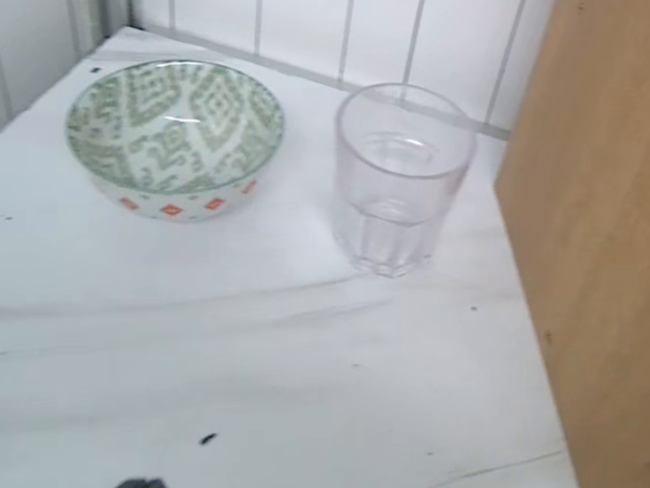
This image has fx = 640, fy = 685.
- spatial distance point [174, 324] to the patterned ceramic bowl at [174, 137]: 13 cm
- point [292, 217] / point [67, 429] distance: 16 cm
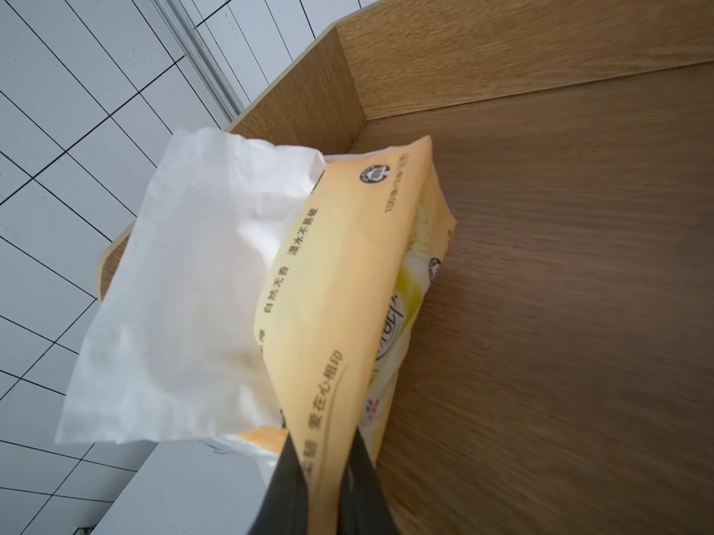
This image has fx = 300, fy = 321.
- spatial distance point [218, 34] to the pale orange tissue pack at [347, 277]: 58 cm
- point [229, 82] / point [409, 232] distance: 61 cm
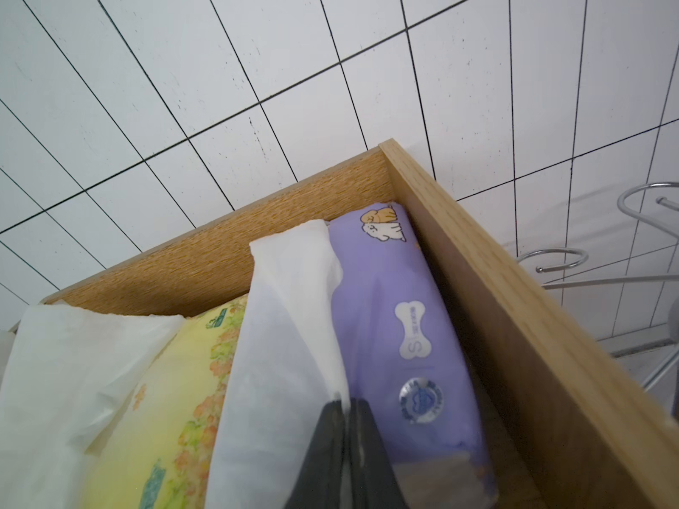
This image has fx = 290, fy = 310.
- spatial distance point [336, 435] to point [576, 236]: 40 cm
- point [618, 216] / point [72, 376] distance: 52 cm
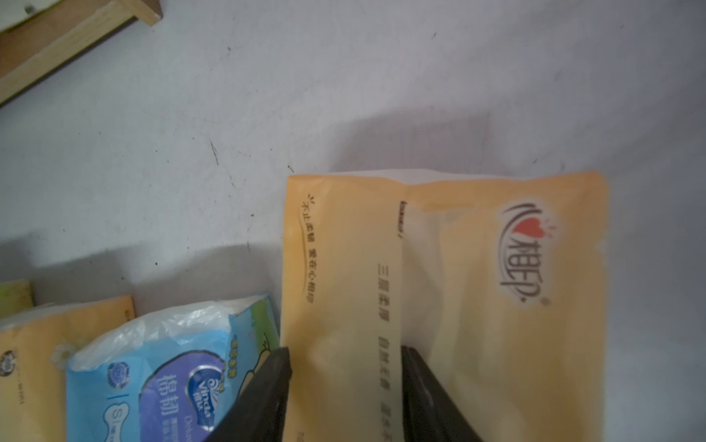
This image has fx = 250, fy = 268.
- spatial distance point [265, 164] to point [387, 88]: 8 cm
- point [484, 122] / the pale orange pack at [496, 306] distance: 8 cm
